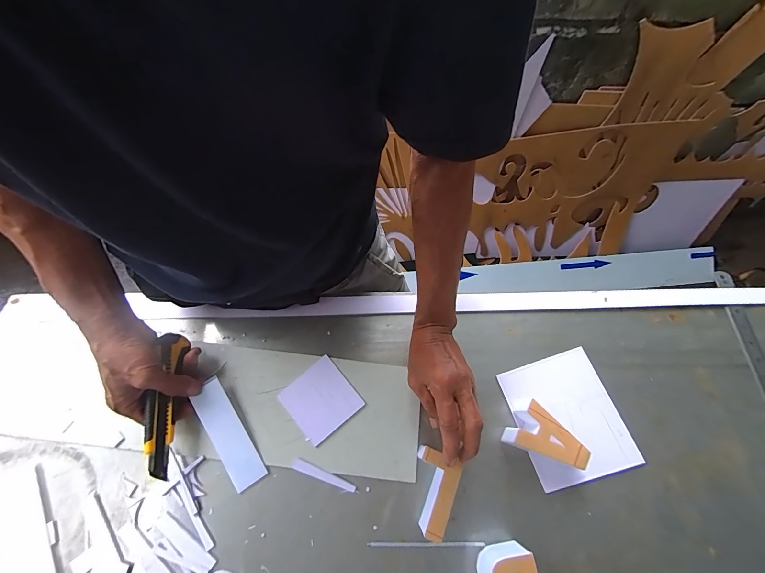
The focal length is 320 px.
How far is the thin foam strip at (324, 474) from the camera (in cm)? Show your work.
Edge pixels: (293, 462), (356, 488)
True size across the line of sight ≈ 8.3 cm
Size in pixels = √((356 − 293)² + (488 − 462)²) = 68 px
Depth = focal length × true size ÷ size in pixels = 320 × 8.3 ÷ 68 = 39.1 cm
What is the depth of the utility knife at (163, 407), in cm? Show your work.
Edge pixels: (175, 333), (149, 475)
True size across the line of sight ≈ 17.1 cm
Size in pixels = √((175 − 149)² + (475 − 333)²) = 144 px
Depth = focal length × true size ÷ size in pixels = 320 × 17.1 ÷ 144 = 38.0 cm
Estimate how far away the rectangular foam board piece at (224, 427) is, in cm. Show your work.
Edge pixels: (203, 385), (256, 482)
True size across the line of sight ≈ 13.6 cm
Size in pixels = √((256 − 203)² + (482 − 385)²) = 111 px
Depth = focal length × true size ÷ size in pixels = 320 × 13.6 ÷ 111 = 39.2 cm
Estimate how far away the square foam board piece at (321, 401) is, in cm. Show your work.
Edge pixels: (295, 422), (347, 379)
True size across the line of sight ≈ 8.9 cm
Size in pixels = √((347 − 295)² + (422 − 379)²) = 67 px
Depth = focal length × true size ÷ size in pixels = 320 × 8.9 ÷ 67 = 42.5 cm
